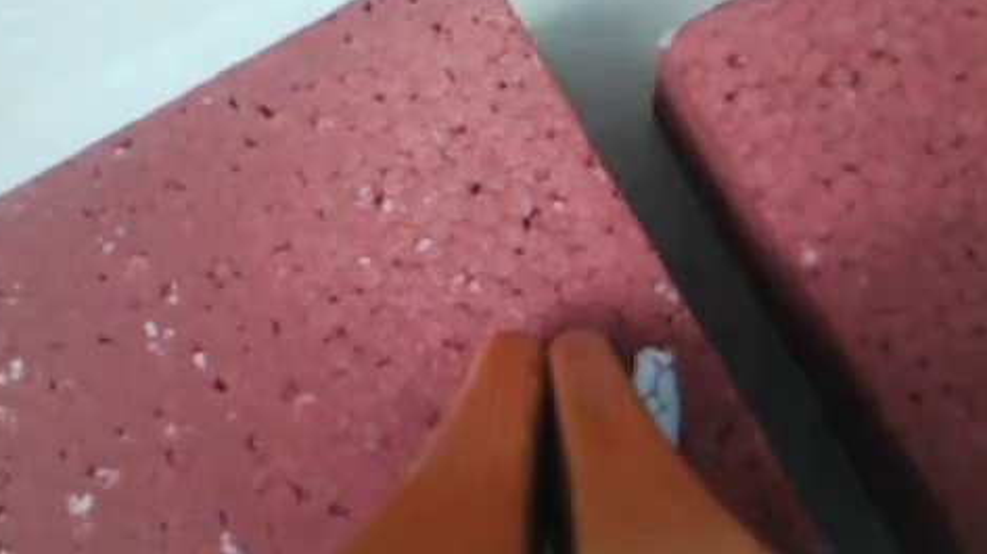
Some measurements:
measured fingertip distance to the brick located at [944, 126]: 63 millimetres
